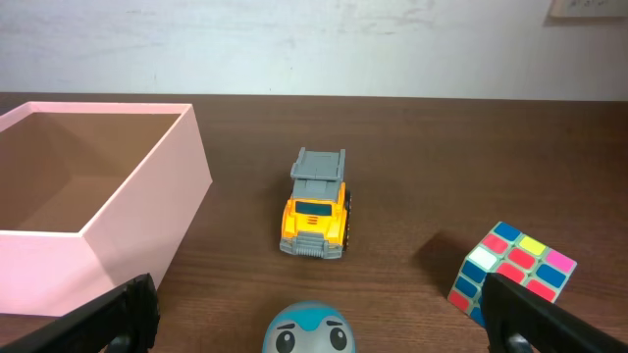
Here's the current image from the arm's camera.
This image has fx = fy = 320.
**how far between the point at (232, 238) and the point at (127, 265)
Use centimeters.**
approximately 10.6 cm

**From the camera, how far is the point at (134, 270) (centimeters)?**
approximately 24.3 cm

**For this photo, is the point at (595, 156) or the point at (127, 265) closer to the camera?**
the point at (127, 265)

**Which sits in front relative to the camera, the point at (28, 278) or the point at (416, 213)?**
the point at (28, 278)

**Give an estimate of the distance between the point at (28, 278) and the point at (269, 164). Use centimeters.**
approximately 26.6 cm

**From where this photo was taken, how far away is the point at (232, 238) (centimeters)?**
approximately 32.3 cm

**Say how far the point at (134, 270) is from the point at (416, 213). Use centimeters.**
approximately 27.4 cm

